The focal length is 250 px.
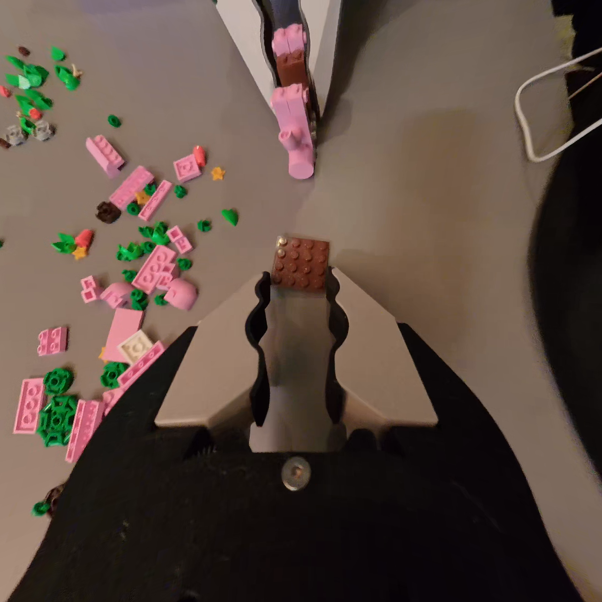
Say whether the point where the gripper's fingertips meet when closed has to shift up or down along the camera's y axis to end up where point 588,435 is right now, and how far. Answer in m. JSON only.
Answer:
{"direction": "down", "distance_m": 0.077}

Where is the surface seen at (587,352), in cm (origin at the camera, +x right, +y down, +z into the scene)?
(12.9, 2.3, 11.4)

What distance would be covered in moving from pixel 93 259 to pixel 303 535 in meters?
0.211

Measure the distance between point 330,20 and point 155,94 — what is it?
152 millimetres

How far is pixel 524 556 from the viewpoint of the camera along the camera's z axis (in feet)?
0.140

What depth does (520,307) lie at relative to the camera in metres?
0.137

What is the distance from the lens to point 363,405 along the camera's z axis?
0.067 meters

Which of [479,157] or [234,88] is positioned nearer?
[479,157]

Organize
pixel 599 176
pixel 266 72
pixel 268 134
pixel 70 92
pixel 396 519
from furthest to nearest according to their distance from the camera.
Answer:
pixel 70 92 → pixel 268 134 → pixel 266 72 → pixel 599 176 → pixel 396 519

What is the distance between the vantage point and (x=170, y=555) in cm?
4.0

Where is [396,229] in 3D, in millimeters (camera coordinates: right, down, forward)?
(58, -44, 155)

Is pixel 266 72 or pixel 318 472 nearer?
pixel 318 472

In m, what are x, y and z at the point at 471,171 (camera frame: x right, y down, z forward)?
(0.106, -0.080, 0.156)

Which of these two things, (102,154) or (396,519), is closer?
(396,519)

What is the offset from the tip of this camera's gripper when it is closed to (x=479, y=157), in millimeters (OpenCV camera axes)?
(112, -75, 5)

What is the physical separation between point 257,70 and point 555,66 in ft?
0.630

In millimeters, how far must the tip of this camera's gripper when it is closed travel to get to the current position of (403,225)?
70

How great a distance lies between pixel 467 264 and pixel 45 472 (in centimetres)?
27.5

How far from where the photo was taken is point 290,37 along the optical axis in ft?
0.451

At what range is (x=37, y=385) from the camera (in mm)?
160

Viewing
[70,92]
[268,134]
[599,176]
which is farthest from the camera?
[70,92]

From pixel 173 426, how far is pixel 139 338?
11.5 cm

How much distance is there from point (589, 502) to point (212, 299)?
214 millimetres

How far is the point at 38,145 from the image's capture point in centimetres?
20.8

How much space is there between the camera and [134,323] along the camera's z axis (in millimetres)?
159

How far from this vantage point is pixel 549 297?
129 millimetres

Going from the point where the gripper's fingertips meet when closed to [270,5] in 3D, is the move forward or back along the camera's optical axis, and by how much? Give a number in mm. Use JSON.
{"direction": "forward", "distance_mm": 40}
